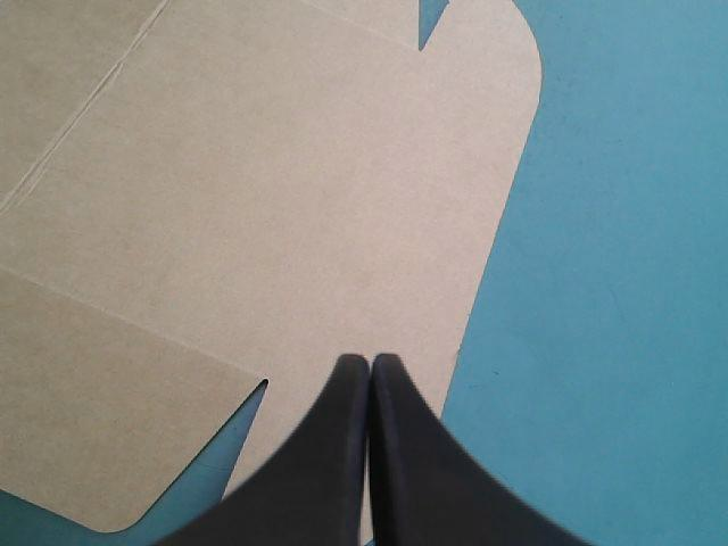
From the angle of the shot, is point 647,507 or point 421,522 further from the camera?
point 647,507

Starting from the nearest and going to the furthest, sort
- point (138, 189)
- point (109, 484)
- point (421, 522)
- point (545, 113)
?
1. point (421, 522)
2. point (109, 484)
3. point (138, 189)
4. point (545, 113)

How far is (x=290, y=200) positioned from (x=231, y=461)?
16.0 cm

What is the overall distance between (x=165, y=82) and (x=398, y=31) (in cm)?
18.0

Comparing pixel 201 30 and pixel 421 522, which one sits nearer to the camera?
pixel 421 522

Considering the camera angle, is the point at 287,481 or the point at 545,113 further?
the point at 545,113

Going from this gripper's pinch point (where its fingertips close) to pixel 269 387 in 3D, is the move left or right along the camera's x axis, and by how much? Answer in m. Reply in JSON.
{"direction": "left", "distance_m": 0.054}

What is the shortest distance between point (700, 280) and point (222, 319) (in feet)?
1.072

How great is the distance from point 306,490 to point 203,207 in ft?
0.992

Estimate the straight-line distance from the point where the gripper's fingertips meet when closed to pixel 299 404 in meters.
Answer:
0.205

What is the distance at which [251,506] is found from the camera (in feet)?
0.218

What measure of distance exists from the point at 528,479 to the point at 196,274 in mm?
226

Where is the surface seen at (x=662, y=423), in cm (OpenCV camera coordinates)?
(18.6, 11.0, 35.2)

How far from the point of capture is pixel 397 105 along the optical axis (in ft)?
1.350

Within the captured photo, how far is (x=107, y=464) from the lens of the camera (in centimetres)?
28.8

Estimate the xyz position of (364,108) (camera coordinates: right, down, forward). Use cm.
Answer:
(0.1, -10.0, 40.5)

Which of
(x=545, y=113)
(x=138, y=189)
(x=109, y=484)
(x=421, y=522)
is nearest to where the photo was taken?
(x=421, y=522)

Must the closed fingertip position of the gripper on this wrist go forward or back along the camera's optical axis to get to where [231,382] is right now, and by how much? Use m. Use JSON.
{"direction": "forward", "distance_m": 0.192}

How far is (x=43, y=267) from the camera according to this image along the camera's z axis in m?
0.320

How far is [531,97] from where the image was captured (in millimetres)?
437

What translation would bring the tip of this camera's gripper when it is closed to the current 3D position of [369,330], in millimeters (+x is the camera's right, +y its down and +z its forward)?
(2, 19, 218)

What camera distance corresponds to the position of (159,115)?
0.373 m

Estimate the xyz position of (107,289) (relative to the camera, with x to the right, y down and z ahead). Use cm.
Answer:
(-14.5, 2.4, 32.2)

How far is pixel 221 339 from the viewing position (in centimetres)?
32.3

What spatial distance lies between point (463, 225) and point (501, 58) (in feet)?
0.509

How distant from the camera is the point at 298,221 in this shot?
0.361m

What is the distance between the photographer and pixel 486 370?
344mm
